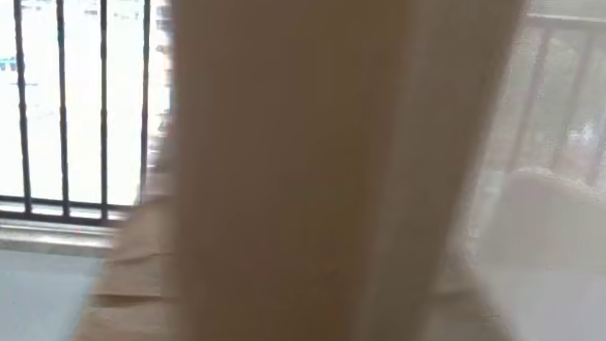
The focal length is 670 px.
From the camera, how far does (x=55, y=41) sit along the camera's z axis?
1790 mm

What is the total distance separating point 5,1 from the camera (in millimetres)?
1747

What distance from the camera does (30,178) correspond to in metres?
1.923

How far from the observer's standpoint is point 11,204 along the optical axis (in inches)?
76.89

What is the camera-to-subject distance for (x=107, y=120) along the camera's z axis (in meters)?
1.867

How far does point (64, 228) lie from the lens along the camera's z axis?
1968mm

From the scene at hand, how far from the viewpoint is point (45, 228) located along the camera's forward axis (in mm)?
1954

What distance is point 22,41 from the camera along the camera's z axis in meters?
1.788
